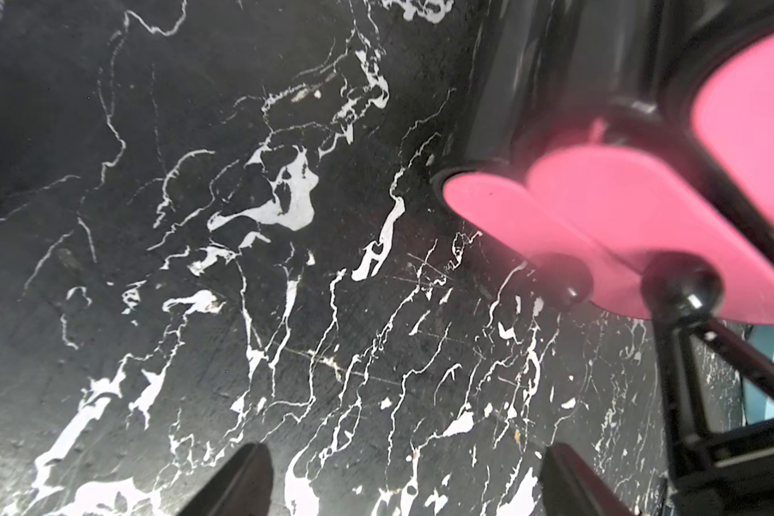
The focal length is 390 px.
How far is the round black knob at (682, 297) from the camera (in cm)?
17.5
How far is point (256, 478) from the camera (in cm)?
9.1
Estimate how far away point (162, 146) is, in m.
0.170
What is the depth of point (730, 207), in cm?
15.2
